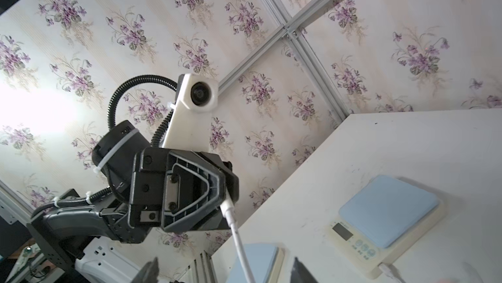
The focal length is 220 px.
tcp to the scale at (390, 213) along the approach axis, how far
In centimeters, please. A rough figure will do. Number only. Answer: 25
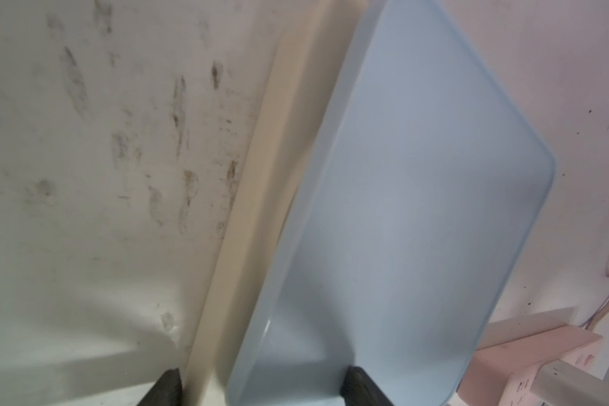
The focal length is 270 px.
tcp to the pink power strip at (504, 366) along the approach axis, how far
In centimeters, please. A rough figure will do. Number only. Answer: 7
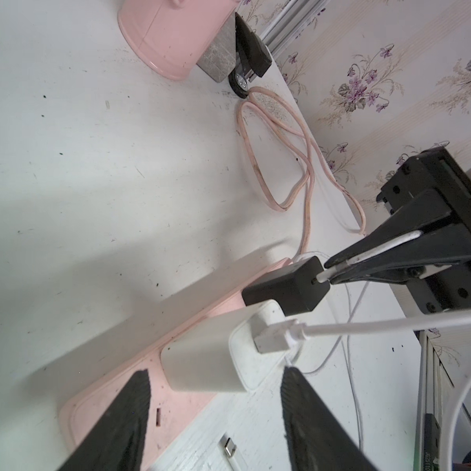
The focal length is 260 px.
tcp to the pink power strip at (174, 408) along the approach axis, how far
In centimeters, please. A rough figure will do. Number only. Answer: 3
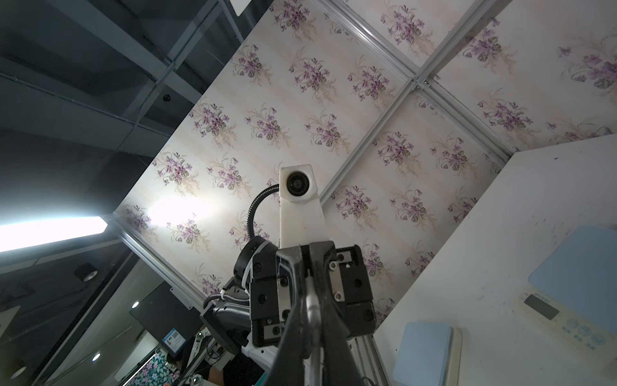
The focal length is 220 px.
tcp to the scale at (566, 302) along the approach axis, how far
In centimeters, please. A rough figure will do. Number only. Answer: 15
